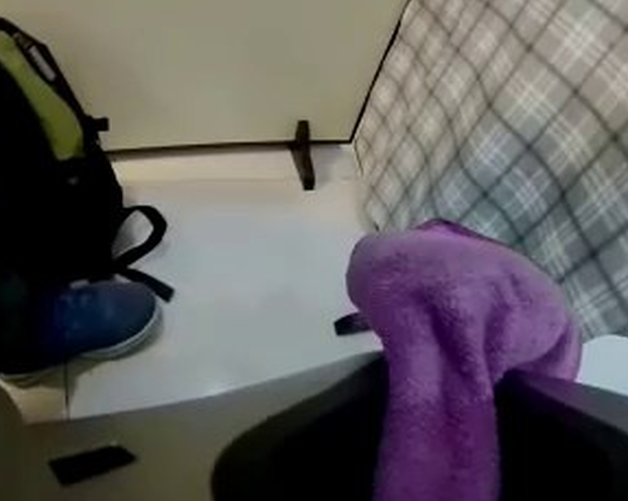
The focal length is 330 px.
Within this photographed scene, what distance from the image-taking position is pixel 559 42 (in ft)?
0.796

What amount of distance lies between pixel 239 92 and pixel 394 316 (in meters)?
0.720

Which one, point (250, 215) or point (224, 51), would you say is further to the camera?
point (250, 215)

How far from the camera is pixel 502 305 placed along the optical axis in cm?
8.9

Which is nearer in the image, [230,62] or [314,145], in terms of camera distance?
[230,62]

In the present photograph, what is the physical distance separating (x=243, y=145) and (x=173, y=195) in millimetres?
203

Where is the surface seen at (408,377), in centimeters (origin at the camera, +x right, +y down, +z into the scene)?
(2.5, 3.7, 9.2)

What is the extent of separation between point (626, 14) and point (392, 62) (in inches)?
20.50

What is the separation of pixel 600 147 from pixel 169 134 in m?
0.818

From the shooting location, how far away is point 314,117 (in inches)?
30.78

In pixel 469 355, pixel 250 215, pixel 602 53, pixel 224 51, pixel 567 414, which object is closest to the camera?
pixel 567 414

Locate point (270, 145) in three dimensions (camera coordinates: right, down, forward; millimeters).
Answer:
(-117, -253, 834)

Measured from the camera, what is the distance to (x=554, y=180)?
280 millimetres

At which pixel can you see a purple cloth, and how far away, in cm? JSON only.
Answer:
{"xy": [449, 346], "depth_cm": 9.0}

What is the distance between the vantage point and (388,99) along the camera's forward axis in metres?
0.657

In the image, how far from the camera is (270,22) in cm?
57.3

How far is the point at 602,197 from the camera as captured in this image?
219 mm

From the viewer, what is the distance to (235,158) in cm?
81.3
